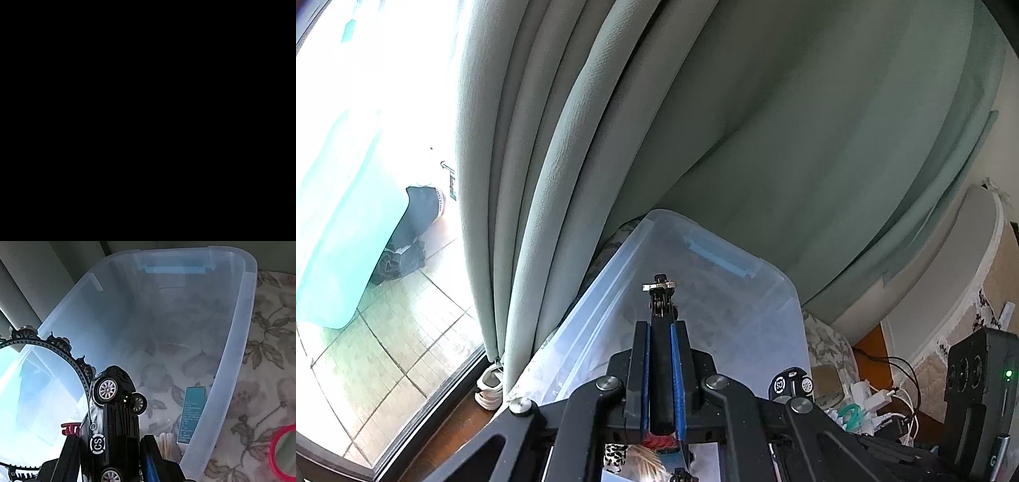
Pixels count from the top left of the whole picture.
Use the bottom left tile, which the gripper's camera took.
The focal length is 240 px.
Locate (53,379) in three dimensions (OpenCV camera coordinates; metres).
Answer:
(-0.115, 0.022, 0.274)

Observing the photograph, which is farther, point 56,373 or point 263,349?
point 263,349

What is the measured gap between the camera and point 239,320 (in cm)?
16.8

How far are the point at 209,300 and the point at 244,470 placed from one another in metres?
0.215

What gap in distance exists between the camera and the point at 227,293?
0.903ft

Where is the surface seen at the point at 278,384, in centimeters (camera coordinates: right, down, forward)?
(18.4, 2.8, 29.3)

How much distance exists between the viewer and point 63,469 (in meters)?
0.081

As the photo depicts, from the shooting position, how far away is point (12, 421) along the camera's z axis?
22.5 cm

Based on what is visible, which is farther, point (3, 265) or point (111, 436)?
point (3, 265)

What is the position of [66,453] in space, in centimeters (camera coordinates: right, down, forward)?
(-3.4, 3.9, 9.2)

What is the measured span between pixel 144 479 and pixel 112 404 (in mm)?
38

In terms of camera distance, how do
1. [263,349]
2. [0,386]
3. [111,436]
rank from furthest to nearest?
[263,349] > [0,386] > [111,436]

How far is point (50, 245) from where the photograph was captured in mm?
314

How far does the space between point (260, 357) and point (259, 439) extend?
0.125m

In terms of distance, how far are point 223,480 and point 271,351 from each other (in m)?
0.201

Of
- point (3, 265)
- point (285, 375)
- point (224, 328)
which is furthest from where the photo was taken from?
point (224, 328)

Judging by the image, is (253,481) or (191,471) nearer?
(191,471)

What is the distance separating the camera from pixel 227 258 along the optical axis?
23.3 cm

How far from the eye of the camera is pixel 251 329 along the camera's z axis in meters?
0.365

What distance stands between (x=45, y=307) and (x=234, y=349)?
0.253m

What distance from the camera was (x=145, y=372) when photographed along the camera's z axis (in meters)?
0.375

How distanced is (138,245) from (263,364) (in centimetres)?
32.7

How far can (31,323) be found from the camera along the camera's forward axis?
302 mm
